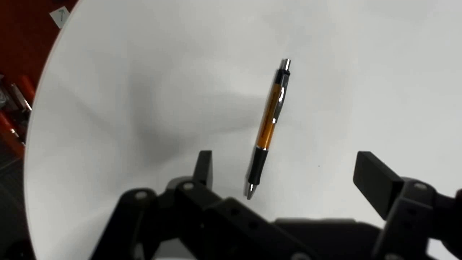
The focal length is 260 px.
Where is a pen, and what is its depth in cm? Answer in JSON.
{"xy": [275, 103], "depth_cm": 24.8}
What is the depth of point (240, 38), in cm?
23.4
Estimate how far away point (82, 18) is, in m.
0.202
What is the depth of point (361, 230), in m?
0.091
